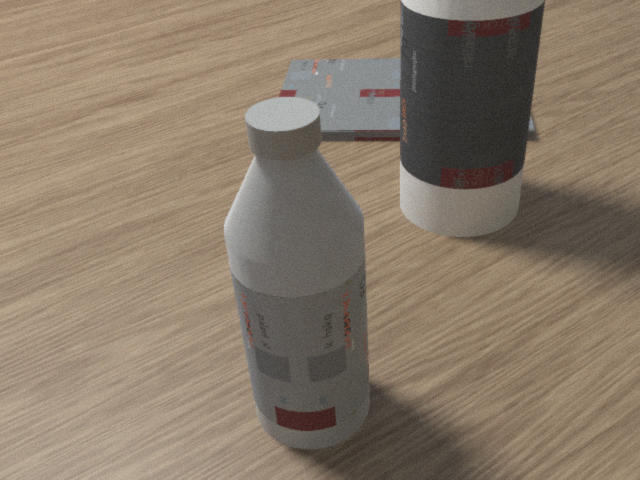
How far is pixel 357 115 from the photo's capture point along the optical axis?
0.632m

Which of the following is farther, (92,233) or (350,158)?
(350,158)

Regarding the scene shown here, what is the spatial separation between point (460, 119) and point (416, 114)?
3.1 centimetres

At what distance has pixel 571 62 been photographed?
2.355 feet

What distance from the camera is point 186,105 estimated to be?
0.695m

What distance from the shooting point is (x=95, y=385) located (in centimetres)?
40.5

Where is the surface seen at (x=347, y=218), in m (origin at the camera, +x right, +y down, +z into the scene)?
(0.012, -0.009, 0.297)

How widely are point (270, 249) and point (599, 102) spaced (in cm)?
46.9

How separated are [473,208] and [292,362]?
21.2cm

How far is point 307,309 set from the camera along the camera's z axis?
0.303 m

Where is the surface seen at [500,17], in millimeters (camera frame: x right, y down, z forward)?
(103, -127, 402)

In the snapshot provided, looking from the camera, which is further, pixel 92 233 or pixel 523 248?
pixel 92 233

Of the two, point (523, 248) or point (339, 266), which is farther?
point (523, 248)

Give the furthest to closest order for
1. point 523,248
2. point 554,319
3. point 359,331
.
point 523,248
point 554,319
point 359,331

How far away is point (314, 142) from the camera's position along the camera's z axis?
27.9cm

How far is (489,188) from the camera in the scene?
47.3 centimetres

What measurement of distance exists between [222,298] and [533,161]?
11.05 inches

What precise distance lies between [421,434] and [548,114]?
1.232 ft

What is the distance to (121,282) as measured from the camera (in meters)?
0.479

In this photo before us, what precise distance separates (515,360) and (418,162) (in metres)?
0.151

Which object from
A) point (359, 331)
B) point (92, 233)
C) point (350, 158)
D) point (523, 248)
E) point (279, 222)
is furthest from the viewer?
point (350, 158)

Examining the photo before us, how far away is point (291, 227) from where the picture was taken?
28.5cm

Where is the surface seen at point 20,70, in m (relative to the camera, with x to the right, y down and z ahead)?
(-0.339, -0.192, 0.795)
